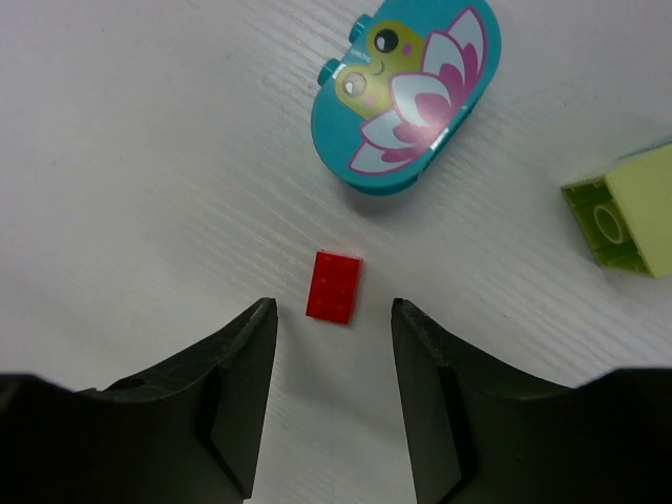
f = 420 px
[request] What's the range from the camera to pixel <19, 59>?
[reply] 169 millimeters
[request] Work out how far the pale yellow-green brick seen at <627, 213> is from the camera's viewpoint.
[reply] 109 millimeters
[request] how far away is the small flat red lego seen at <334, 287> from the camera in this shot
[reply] 147 millimeters
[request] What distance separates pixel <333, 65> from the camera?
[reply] 124 millimeters
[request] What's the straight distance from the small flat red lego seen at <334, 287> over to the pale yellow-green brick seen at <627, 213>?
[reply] 90 millimeters
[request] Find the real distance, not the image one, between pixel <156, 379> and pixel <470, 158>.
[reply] 119 millimeters
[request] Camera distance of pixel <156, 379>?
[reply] 78 millimeters
